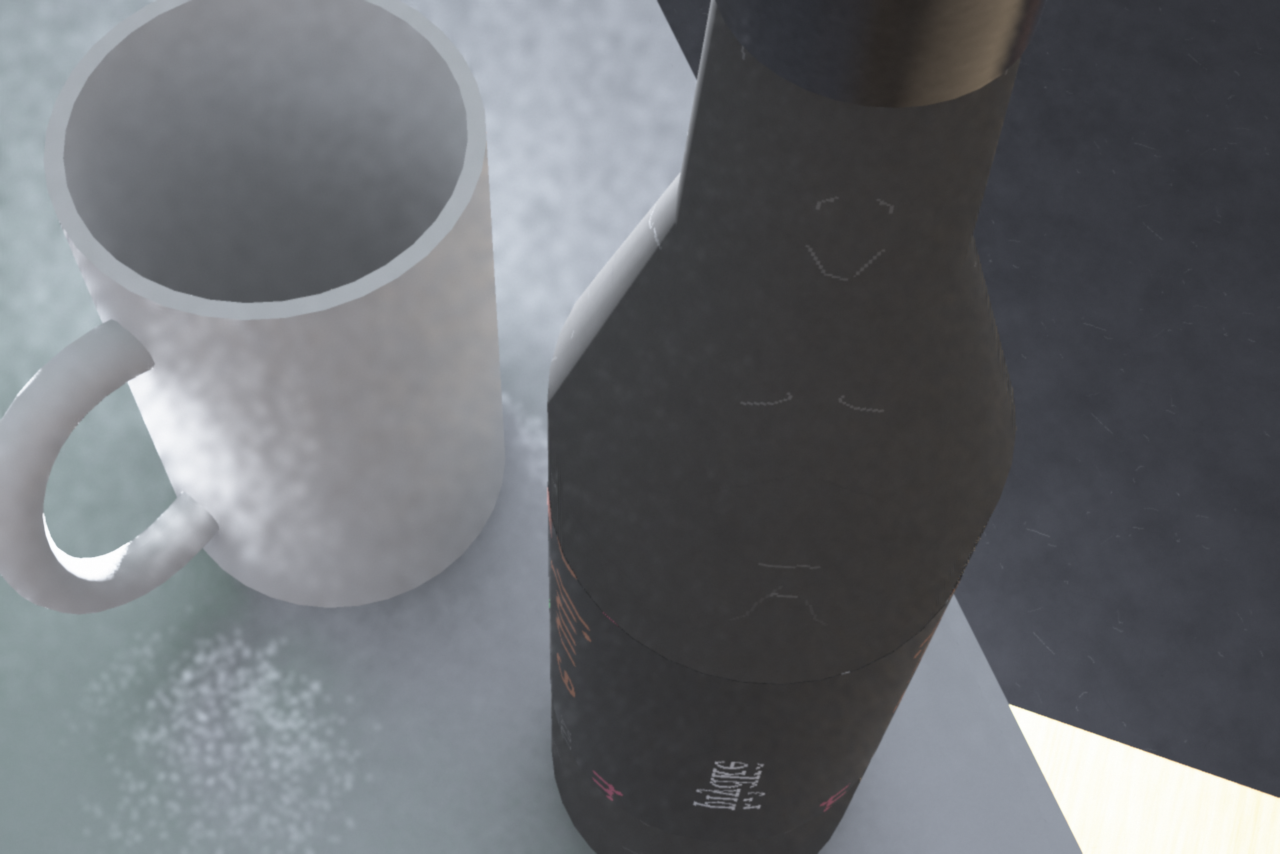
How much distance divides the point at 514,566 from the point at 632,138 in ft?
0.376

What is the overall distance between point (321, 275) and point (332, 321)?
0.106 meters

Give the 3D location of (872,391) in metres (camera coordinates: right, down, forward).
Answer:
(0.025, -0.004, 0.186)

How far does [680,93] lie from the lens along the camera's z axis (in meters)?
0.423

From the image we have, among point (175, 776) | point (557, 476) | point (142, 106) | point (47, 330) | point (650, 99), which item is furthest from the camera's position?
point (650, 99)

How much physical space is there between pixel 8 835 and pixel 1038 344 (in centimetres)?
153.8

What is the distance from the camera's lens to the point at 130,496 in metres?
0.365

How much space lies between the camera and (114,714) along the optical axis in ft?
1.123

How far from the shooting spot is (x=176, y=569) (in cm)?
33.0

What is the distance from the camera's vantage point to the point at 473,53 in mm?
426

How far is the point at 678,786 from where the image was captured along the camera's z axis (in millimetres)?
272

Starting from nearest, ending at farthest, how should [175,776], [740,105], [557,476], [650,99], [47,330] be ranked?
[740,105] < [557,476] < [175,776] < [47,330] < [650,99]

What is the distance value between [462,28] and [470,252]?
16.4cm

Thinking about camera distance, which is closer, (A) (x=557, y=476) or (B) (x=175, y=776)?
(A) (x=557, y=476)

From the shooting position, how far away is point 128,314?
270 mm

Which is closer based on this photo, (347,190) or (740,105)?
(740,105)

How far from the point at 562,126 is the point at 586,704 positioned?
0.187 m

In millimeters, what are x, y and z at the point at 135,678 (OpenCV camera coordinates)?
(-100, 50, 346)

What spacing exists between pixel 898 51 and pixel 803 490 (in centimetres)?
6.4

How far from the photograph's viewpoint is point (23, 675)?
1.133ft

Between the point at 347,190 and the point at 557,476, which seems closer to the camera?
the point at 557,476

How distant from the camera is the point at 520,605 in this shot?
14.04 inches

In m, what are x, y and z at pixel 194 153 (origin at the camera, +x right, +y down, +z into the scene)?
(-0.081, -0.050, 0.318)
